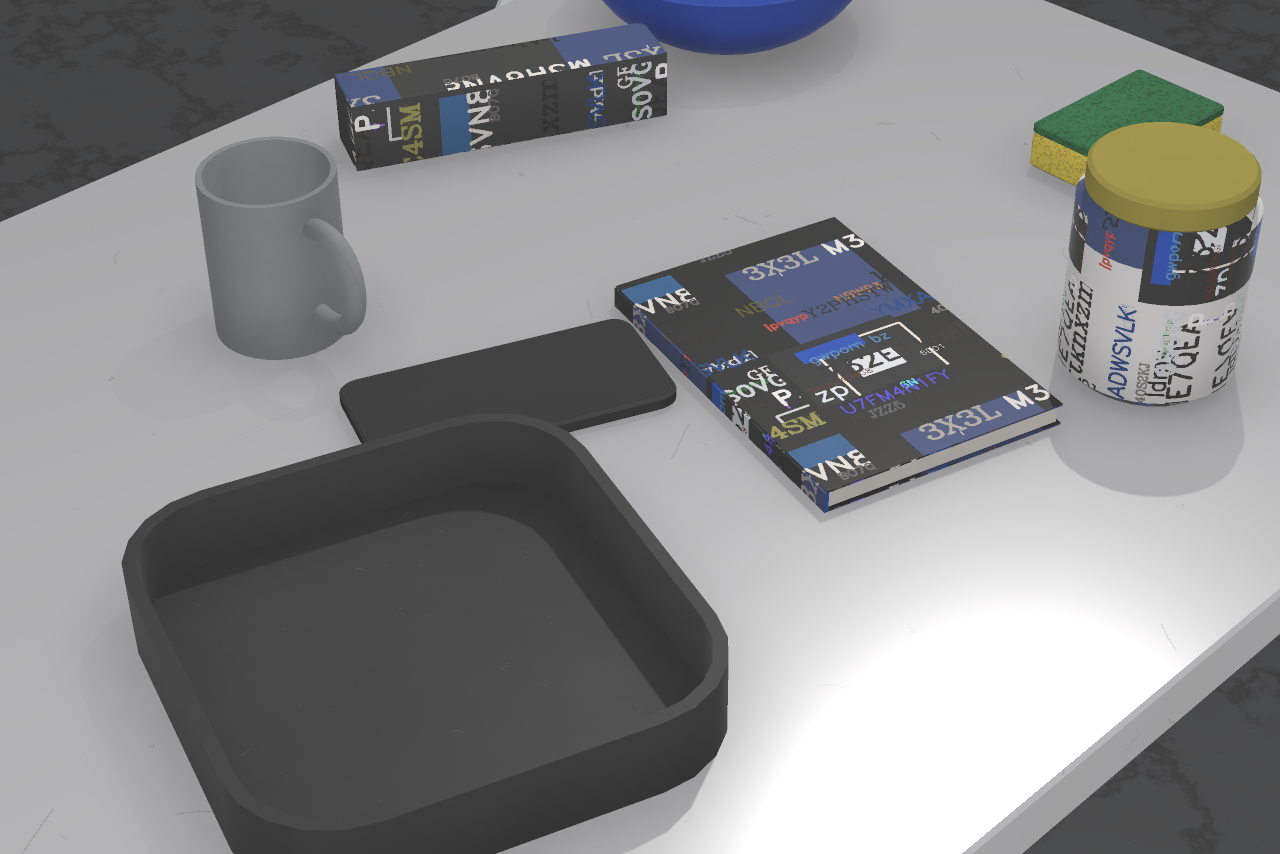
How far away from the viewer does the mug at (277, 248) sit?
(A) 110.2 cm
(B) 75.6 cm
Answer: (A)
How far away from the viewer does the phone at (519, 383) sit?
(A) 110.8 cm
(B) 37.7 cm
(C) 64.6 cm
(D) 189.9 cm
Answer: (A)
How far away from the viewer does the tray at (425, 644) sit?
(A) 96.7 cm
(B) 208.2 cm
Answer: (A)
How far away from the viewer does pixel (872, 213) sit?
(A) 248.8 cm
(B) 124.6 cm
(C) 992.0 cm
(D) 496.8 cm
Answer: (B)
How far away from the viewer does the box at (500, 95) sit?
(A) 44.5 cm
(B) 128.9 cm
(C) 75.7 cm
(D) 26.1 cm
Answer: (B)
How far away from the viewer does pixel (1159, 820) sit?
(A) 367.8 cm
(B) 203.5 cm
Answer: (B)
